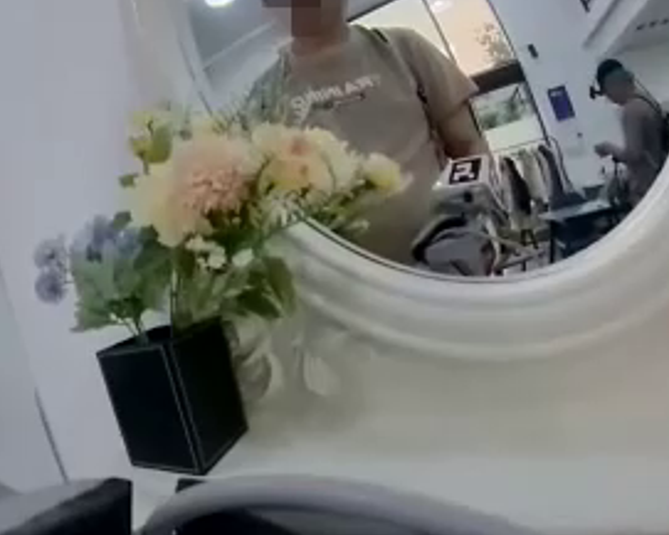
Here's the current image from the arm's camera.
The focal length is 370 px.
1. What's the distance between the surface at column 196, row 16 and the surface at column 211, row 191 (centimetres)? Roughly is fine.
Approx. 28 cm
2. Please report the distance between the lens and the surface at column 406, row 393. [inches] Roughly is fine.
Approx. 13 in
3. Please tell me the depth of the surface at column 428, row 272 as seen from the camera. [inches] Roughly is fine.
Approx. 12 in
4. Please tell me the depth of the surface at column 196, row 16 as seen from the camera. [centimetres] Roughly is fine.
Approx. 35 cm
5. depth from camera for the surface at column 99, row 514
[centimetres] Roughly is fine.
Approx. 7 cm
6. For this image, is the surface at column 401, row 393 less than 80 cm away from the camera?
Yes
